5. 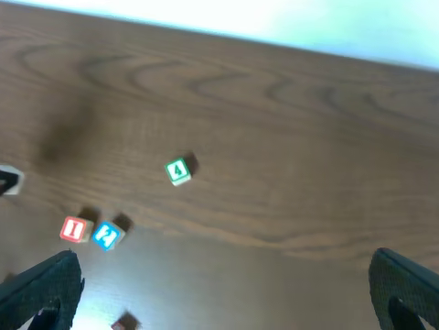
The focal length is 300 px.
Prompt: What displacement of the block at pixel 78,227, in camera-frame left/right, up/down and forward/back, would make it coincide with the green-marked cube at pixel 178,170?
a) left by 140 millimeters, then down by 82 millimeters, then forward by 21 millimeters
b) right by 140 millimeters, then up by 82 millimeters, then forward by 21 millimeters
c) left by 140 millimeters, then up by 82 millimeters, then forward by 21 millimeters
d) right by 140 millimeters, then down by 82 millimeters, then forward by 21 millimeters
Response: b

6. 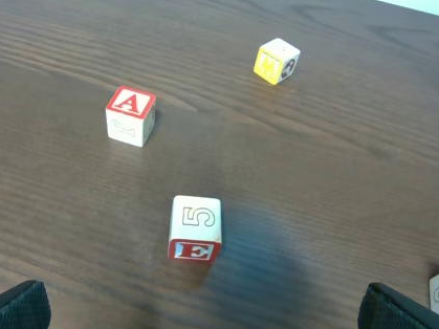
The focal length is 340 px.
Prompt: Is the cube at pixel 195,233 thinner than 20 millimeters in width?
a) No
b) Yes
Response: a

